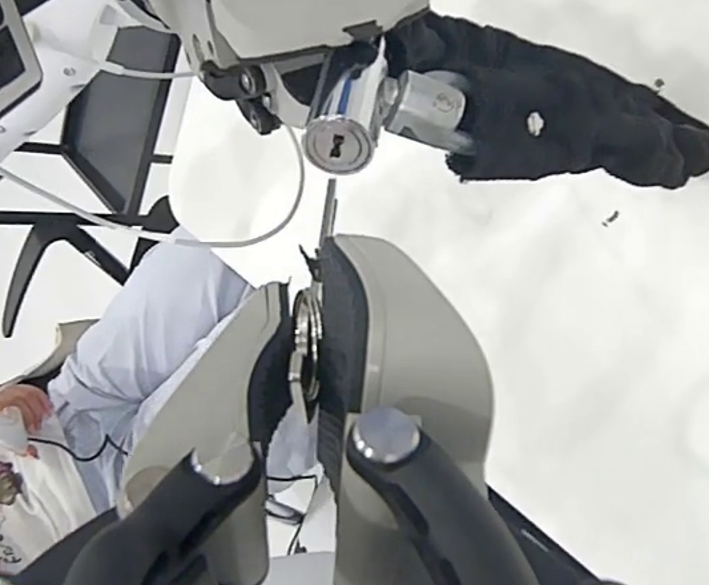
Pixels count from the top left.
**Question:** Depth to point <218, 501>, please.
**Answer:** Approximately 78 mm.

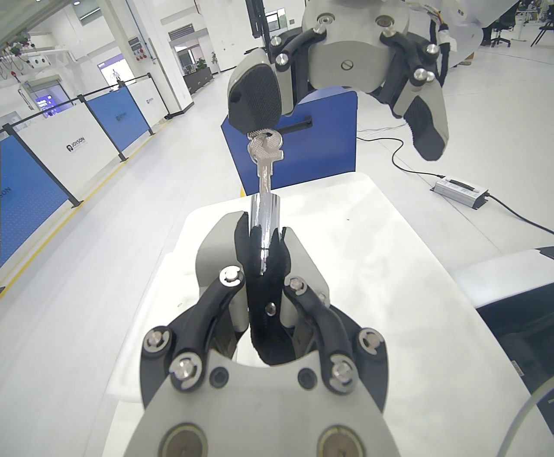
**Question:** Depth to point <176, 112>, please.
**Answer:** Approximately 5613 mm.

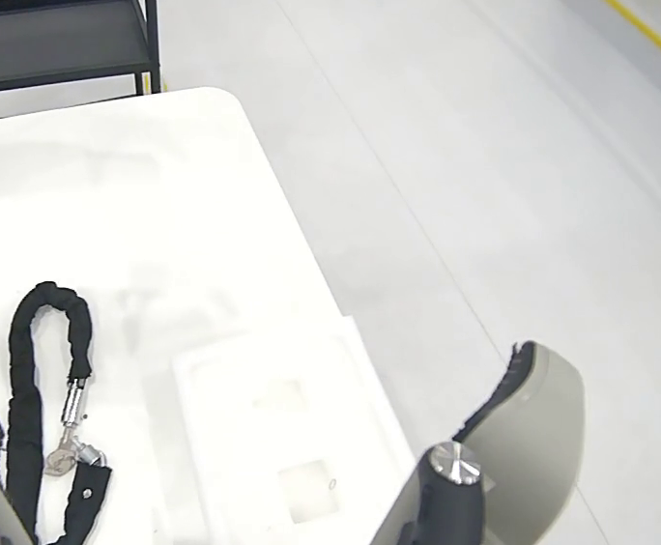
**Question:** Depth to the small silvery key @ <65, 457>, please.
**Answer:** Approximately 385 mm.

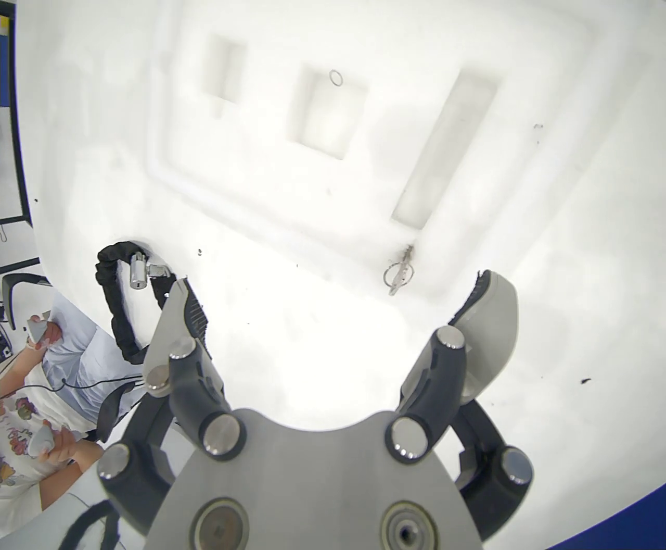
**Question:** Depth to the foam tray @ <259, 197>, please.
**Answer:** Approximately 203 mm.

